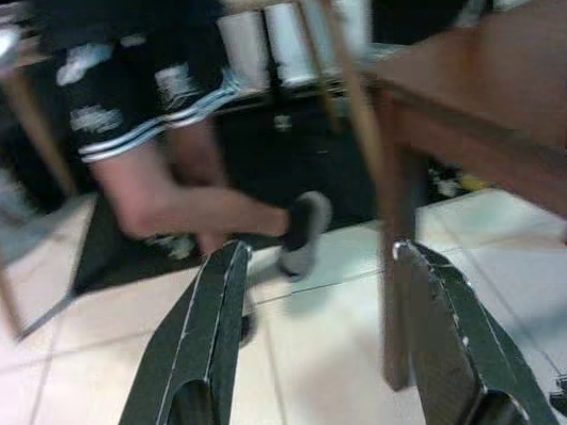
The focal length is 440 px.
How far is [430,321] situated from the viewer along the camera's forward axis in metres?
0.089

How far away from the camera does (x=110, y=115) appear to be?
722mm

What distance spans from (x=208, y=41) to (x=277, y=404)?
0.762m

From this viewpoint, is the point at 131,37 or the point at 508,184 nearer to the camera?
the point at 508,184

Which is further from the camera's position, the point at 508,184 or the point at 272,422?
the point at 272,422

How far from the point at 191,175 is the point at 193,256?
485mm

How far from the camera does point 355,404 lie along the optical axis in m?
0.941

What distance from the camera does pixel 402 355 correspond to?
81.7 cm

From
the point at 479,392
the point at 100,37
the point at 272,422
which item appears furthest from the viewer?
the point at 272,422

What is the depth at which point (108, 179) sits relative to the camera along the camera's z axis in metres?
0.776

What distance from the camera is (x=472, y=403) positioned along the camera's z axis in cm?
7.0

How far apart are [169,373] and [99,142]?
736 mm

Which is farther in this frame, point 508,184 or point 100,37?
point 100,37

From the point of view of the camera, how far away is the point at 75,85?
70.2 cm

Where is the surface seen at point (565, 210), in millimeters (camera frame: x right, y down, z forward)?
(243, -1, 368)

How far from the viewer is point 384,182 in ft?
1.933

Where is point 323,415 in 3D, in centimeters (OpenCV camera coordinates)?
(8.4, 42.9, 93.3)

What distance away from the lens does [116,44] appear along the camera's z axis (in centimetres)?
70.3

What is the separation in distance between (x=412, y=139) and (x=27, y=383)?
113.4 centimetres

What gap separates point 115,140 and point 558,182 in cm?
64.3

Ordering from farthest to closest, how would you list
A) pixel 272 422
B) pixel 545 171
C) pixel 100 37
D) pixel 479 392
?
pixel 272 422 > pixel 100 37 > pixel 545 171 > pixel 479 392

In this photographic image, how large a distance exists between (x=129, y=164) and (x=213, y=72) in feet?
0.732

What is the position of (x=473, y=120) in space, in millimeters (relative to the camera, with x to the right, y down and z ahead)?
(180, -87, 406)
